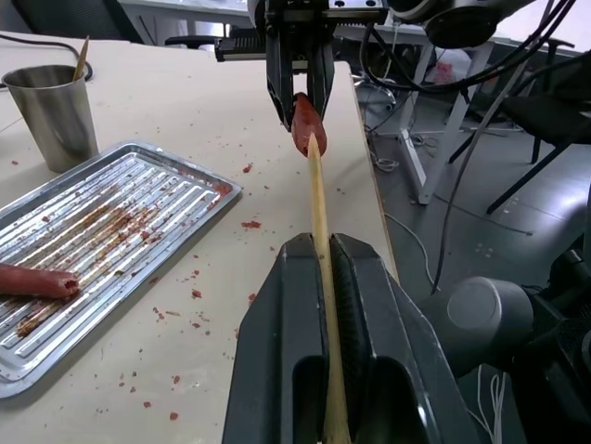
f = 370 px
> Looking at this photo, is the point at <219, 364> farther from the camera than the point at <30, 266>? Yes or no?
no
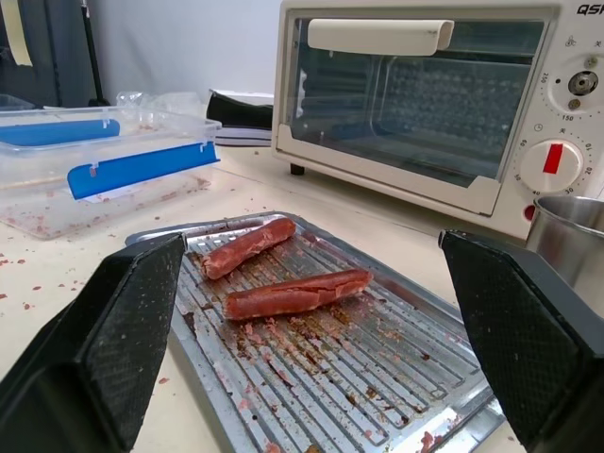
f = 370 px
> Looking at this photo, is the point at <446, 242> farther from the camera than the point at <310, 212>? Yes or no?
no
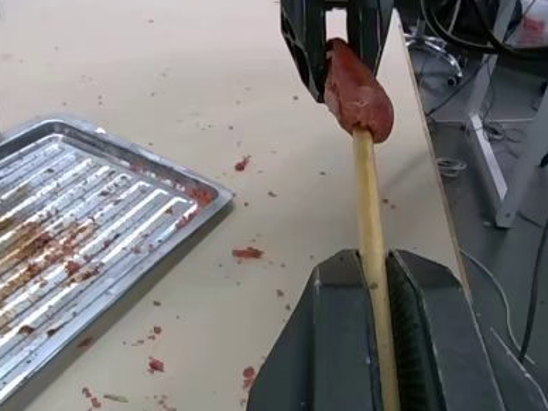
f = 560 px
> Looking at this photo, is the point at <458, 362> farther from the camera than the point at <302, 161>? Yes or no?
no
